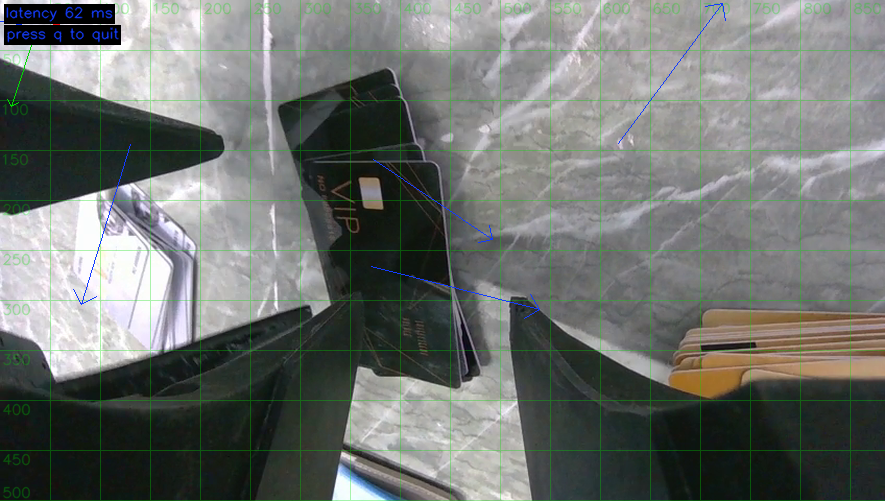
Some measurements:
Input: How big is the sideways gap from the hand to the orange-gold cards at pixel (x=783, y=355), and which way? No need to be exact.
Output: right: 3 inches
